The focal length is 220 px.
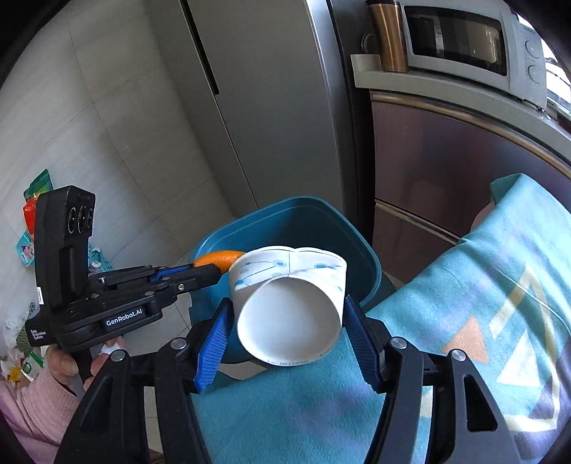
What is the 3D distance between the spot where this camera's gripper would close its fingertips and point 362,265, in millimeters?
131

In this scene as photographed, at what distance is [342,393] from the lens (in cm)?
9.5

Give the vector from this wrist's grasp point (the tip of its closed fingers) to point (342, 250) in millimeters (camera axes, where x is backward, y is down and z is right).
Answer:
(-139, -33, 68)

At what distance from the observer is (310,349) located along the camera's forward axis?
10.8cm

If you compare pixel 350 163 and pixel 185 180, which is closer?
pixel 350 163

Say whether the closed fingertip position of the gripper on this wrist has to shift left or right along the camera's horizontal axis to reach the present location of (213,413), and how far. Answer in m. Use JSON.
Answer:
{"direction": "left", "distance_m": 0.046}

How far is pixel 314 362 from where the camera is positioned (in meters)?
0.112

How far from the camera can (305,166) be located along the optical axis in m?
0.605

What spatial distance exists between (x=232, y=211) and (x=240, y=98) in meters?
0.910

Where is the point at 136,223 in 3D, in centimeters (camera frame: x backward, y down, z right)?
(-102.8, -13.4, -85.5)

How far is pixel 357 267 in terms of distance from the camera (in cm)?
24.4

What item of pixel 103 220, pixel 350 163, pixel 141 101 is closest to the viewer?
pixel 350 163

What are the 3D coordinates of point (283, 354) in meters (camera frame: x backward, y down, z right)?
(-0.110, 0.058, -0.002)

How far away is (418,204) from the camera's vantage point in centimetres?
50.0

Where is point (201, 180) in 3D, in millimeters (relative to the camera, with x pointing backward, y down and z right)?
(-1217, -404, -518)

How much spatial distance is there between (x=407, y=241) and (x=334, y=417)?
2.069 feet

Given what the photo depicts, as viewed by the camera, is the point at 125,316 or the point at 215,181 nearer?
the point at 125,316

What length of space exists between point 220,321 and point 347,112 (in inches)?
20.56

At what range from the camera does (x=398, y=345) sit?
71mm

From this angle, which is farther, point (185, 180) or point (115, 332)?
point (185, 180)

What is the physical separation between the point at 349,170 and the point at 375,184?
0.328ft

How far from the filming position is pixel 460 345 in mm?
90

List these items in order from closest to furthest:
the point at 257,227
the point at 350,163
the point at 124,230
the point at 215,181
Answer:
the point at 257,227 → the point at 350,163 → the point at 124,230 → the point at 215,181

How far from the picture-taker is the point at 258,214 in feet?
0.991

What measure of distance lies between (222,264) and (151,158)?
3.673 ft

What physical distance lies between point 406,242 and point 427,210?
0.146 m

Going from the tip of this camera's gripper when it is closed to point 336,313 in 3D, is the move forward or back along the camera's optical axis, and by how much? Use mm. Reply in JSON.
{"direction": "back", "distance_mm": 27}
